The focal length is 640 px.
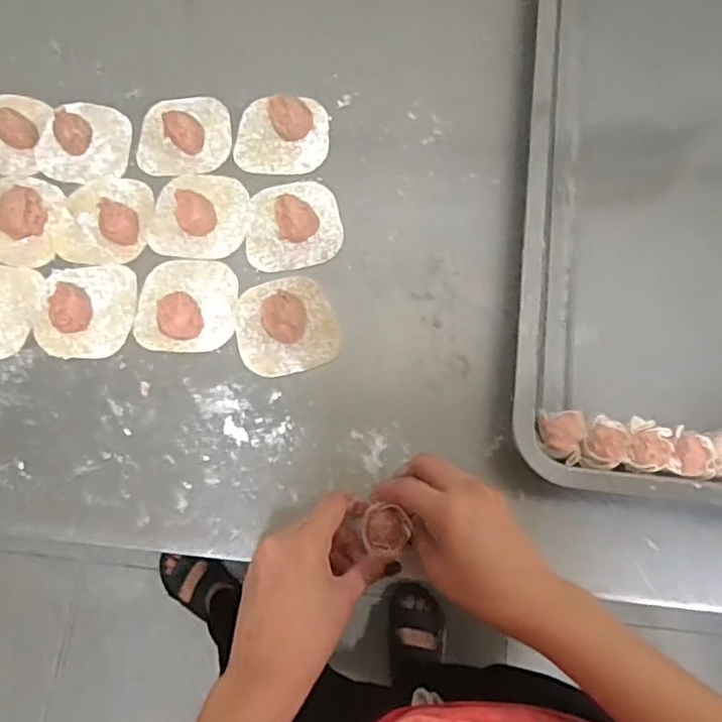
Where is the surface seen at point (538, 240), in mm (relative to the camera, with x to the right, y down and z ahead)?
(130, -88, 471)

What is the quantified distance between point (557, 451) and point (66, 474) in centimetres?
35.4

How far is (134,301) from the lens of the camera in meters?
0.514

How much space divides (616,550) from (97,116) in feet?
1.810

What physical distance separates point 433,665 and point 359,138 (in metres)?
0.884

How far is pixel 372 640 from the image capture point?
3.734ft

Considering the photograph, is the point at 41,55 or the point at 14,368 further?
the point at 41,55

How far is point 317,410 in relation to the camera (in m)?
0.487

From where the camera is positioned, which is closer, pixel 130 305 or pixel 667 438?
pixel 667 438

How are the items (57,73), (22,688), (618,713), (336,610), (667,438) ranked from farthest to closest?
1. (22,688)
2. (57,73)
3. (667,438)
4. (336,610)
5. (618,713)

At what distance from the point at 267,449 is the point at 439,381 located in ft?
0.456

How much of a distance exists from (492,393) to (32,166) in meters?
0.429

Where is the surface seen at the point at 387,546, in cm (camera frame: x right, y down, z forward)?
(1.8, 12.4, 43.1)

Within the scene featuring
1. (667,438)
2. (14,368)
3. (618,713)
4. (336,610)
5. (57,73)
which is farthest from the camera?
(57,73)

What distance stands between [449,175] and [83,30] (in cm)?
36.0

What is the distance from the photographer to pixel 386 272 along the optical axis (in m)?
0.517

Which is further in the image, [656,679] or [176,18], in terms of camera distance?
[176,18]

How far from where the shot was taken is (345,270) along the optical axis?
520mm

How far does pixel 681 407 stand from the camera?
1.640 ft

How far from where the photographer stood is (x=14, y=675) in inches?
43.52

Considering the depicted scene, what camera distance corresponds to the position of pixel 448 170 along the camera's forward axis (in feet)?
1.786

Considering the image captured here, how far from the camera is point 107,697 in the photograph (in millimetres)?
1137

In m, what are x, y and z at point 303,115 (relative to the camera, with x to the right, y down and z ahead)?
(-0.049, -0.208, 0.546)
